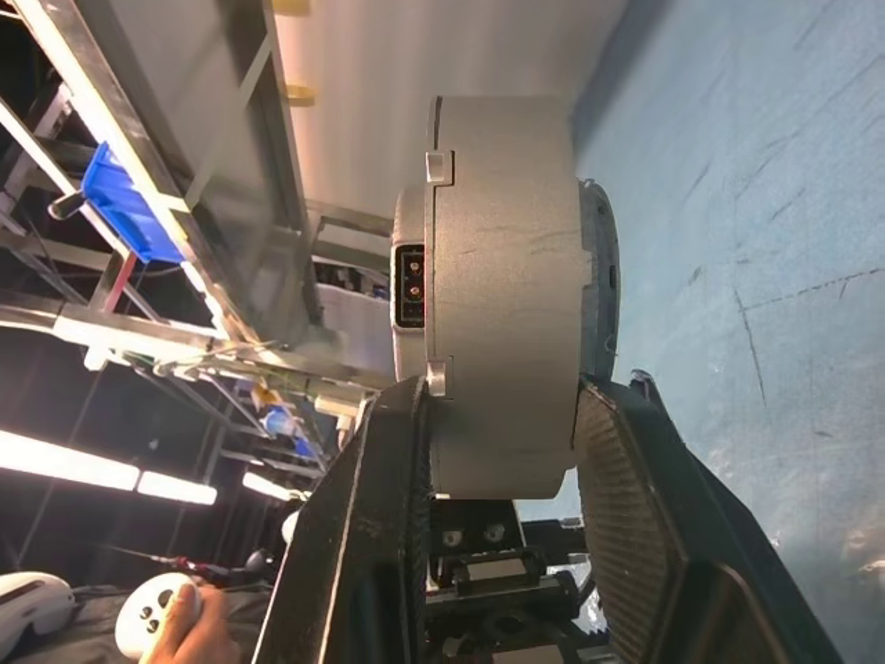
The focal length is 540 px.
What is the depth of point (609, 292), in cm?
10.1
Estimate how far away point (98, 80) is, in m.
0.379
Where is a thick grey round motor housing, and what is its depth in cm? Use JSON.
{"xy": [505, 318], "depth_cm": 9.1}
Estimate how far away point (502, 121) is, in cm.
10.4
